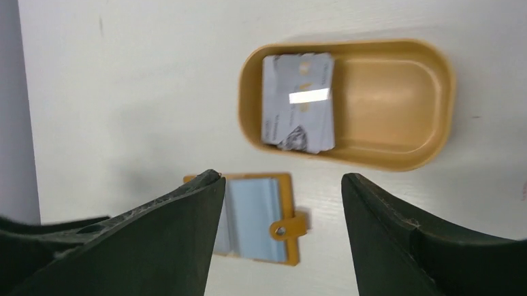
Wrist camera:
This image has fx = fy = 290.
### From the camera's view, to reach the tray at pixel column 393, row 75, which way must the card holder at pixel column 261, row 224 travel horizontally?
Right

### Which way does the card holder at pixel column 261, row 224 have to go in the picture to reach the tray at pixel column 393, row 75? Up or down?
Up

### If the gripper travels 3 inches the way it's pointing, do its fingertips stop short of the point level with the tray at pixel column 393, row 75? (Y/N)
Y

